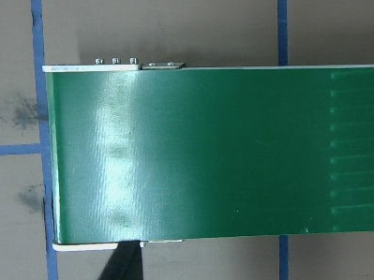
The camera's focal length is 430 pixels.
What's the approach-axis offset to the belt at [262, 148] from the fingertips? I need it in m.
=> I'd say 0.219 metres.
